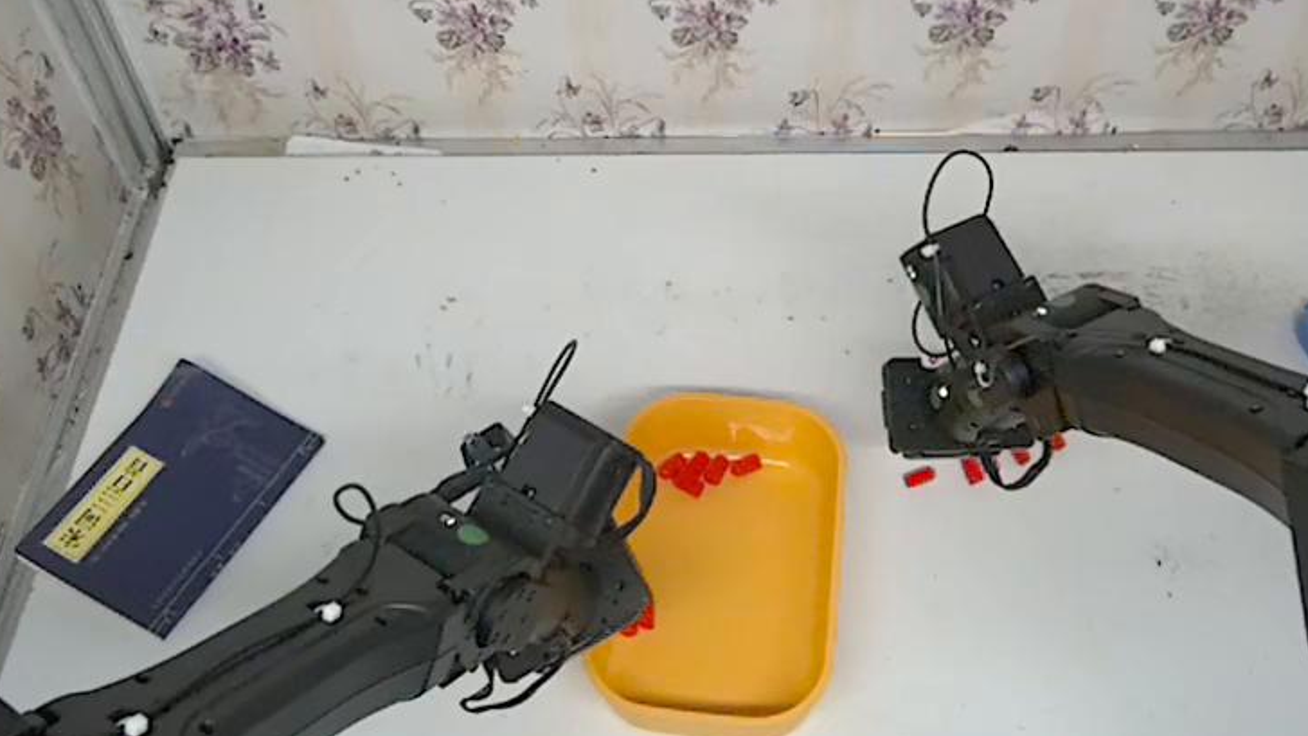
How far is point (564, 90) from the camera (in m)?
1.222
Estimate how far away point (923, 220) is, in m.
0.807
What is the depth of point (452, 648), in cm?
59.4
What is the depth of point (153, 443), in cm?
99.9
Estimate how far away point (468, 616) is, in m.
0.597
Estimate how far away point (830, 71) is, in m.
1.220
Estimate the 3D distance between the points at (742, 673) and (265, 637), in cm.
44.0
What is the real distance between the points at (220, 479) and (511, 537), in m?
0.417
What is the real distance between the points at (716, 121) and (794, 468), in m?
0.393
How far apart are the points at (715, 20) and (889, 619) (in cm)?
54.4
